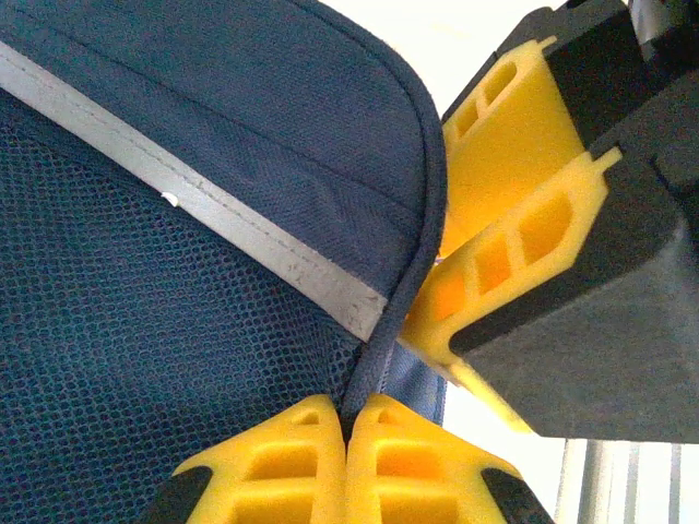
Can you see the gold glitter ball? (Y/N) N
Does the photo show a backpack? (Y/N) Y
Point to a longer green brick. Can't see any longer green brick
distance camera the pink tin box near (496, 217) Not in frame
